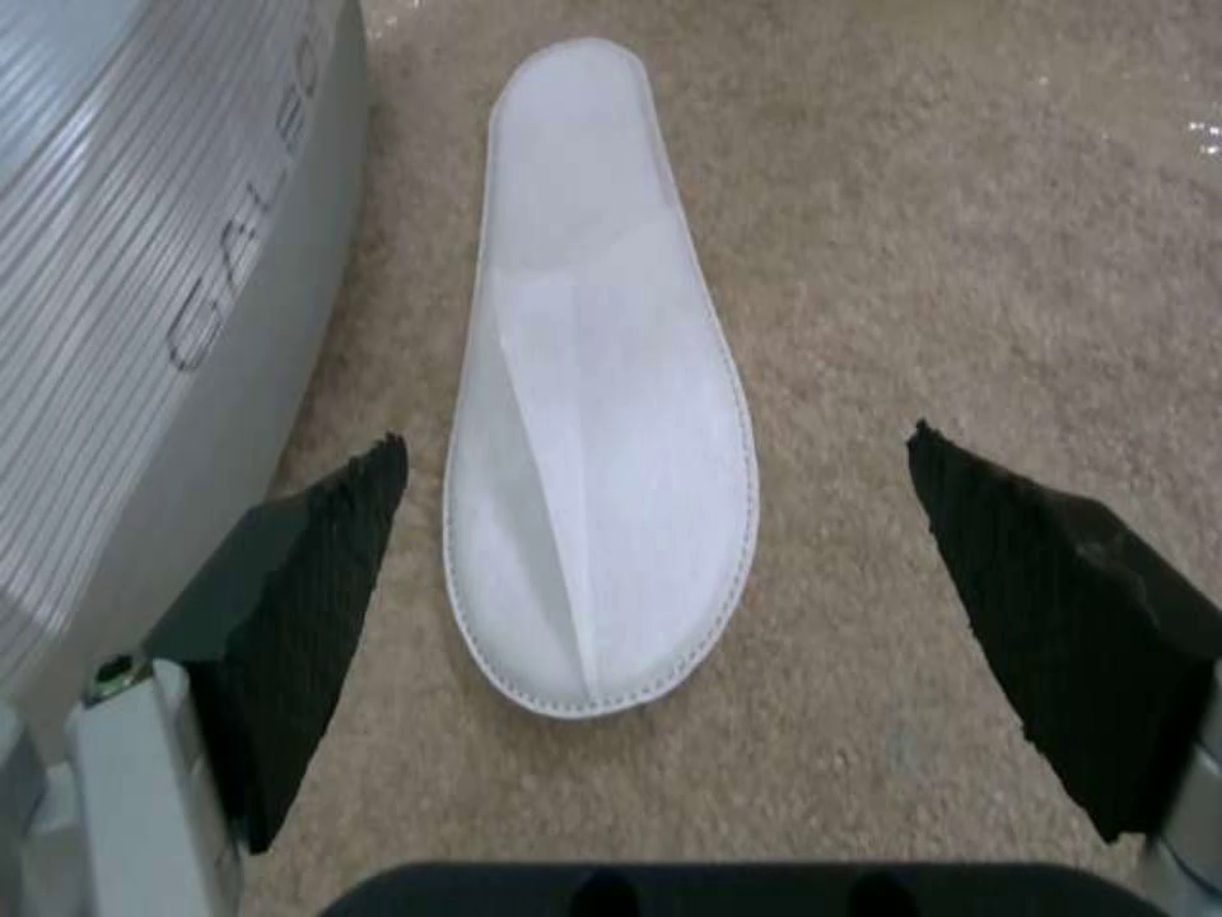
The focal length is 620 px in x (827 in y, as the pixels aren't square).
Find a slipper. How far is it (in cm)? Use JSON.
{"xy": [598, 420], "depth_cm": 21.3}
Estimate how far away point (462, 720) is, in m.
0.192
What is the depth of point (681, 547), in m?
0.191
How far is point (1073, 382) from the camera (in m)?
0.199
